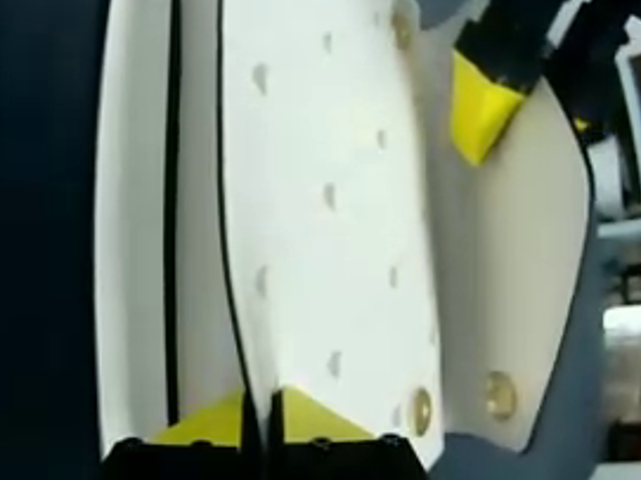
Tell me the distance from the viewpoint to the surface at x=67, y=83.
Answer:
13.0 centimetres or so.
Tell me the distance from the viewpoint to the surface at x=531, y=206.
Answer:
17.3 centimetres or so.
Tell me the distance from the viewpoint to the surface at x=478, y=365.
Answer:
19.0 centimetres or so.
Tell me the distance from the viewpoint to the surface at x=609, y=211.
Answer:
215.0 centimetres or so.
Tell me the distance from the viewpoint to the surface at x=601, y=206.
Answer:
218.0 centimetres or so.
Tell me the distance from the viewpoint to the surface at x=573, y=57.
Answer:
17.4 centimetres or so.
